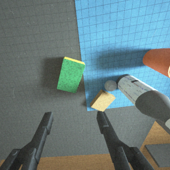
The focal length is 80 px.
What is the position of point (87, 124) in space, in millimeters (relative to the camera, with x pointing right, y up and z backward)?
(4, -200, -417)

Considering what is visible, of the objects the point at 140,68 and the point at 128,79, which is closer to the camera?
the point at 128,79

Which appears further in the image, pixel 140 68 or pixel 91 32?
pixel 140 68

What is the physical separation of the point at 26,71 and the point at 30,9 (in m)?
0.171

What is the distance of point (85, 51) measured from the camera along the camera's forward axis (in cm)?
25.4

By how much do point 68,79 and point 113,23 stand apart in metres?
0.194

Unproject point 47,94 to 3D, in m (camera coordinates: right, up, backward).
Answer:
(-0.154, -0.041, -0.308)

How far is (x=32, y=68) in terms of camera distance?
9.94 inches

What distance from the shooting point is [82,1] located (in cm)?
20.0

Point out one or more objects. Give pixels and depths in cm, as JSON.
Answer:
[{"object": "bottle", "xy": [152, 102], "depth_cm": 19.4}, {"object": "sponge", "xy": [70, 75], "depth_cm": 24.4}, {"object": "ball", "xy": [110, 85], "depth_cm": 28.1}, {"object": "box", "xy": [102, 100], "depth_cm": 32.6}, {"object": "cup", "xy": [165, 60], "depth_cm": 21.7}]

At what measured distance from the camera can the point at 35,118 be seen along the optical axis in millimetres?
359

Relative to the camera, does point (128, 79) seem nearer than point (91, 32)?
No

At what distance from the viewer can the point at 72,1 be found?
19.7 cm

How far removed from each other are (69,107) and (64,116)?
61mm

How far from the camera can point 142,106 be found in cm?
20.6

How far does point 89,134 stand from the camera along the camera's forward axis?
462mm

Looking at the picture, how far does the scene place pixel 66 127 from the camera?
41.2 cm

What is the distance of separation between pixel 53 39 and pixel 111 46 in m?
0.171
